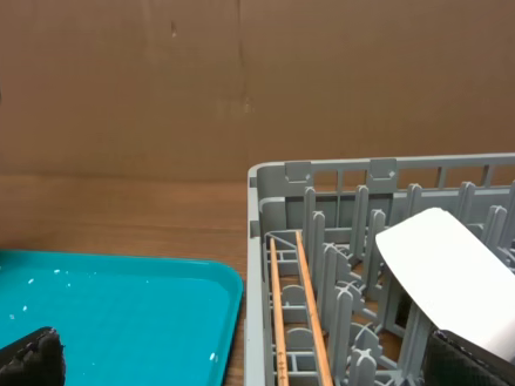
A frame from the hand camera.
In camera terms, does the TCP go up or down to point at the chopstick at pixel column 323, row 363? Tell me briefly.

Down from the camera's view.

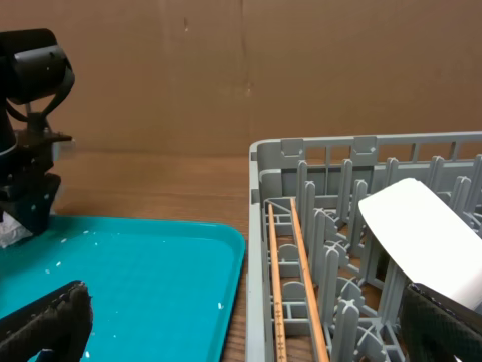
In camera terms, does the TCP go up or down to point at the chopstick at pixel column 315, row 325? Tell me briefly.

Down from the camera's view.

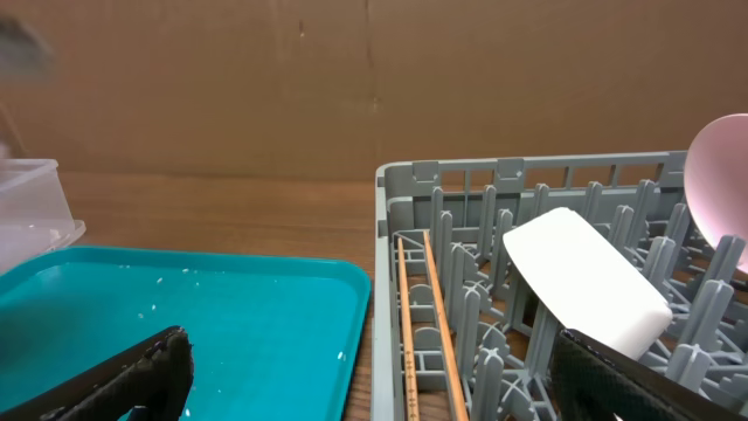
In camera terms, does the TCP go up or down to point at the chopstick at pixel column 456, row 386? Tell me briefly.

Down from the camera's view.

